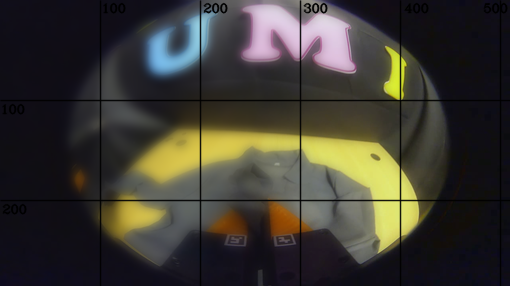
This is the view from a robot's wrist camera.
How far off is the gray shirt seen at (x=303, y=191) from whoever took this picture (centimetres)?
27.9

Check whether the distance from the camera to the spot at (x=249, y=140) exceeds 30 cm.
Yes.

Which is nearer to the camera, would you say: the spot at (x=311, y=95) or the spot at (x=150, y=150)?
spot at (x=311, y=95)

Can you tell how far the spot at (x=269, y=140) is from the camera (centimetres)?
49.1

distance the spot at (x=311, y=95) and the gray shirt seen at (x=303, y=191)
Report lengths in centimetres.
33.1

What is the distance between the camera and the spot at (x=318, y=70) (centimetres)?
28.3

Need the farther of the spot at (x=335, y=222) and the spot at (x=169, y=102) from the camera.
spot at (x=169, y=102)

